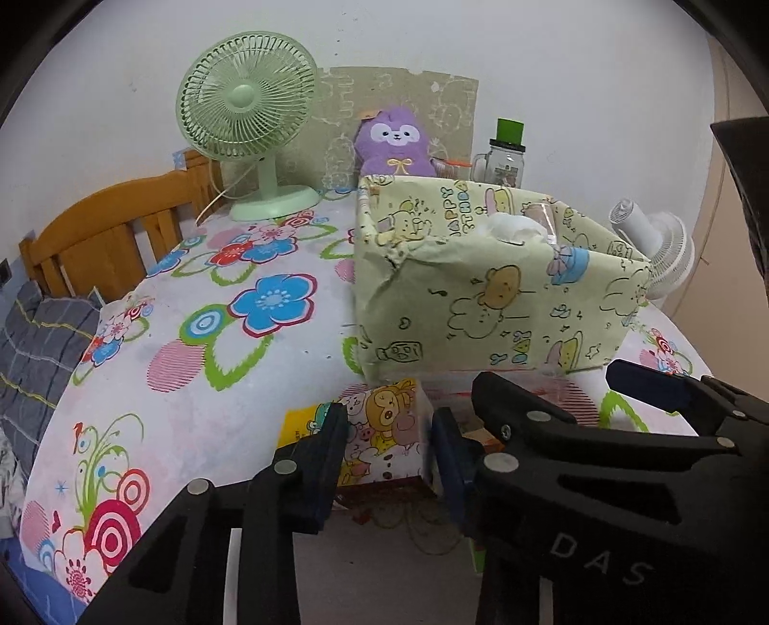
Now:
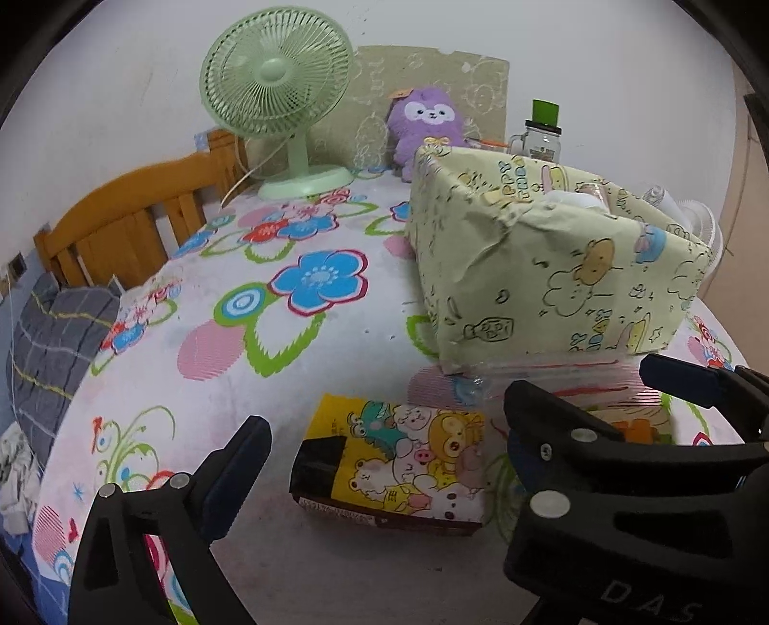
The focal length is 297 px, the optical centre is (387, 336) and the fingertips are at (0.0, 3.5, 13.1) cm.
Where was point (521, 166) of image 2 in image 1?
[464, 191]
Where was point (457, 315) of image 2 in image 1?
[368, 340]
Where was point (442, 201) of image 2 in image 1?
[358, 238]
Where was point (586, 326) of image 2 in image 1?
[504, 346]
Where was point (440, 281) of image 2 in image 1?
[358, 309]
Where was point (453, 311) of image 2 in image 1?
[365, 336]
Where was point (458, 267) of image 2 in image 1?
[364, 298]
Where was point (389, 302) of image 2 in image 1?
[330, 324]
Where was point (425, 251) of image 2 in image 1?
[356, 278]
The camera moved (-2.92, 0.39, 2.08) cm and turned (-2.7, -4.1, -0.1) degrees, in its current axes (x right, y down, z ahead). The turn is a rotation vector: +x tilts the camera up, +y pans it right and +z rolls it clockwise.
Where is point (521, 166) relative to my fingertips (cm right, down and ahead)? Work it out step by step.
In image 1: (464, 191)
Lens distortion: too large to triangulate
Estimated depth ~ 20.4 cm
Right of the camera ~ 11.5 cm
Down from the camera ~ -14.5 cm
Offset = (right, down, depth) - fingertips = (11.5, -14.5, 20.4) - (0.0, 3.5, 13.1) = (11.5, -18.0, 7.3) cm
Between the fingers? no
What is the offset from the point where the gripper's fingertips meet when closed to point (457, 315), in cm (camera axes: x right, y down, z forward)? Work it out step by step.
In image 1: (368, 340)
Lens distortion: small
Without the rotation = (368, 340) rotated by (2.7, 4.1, 0.1) degrees = (389, 326)
Shift in x = 389 - 457 = -68 px
Pixels from centre = 389 - 387 = 2 px
Depth = (focal length * move right - pixels from centre * move ahead) / shift = (297 * (-2.92) - 2 * 2.08) / (-68) = (-867.24 - 4.16) / (-68) = -871.4 / (-68) = 12.8 cm
Right of the camera = (x - centre x) * depth / focal length = (457 - 387) * 12.8 / 297 = 3.0 cm
Down from the camera = (y - centre y) * depth / focal length = (315 - 336) * 12.8 / 297 = -0.9 cm
Offset = (right, down, depth) - fingertips = (3.0, -0.9, 12.8) - (0.0, 3.5, 13.1) = (3.0, -4.4, -0.3) cm
Between the fingers? no
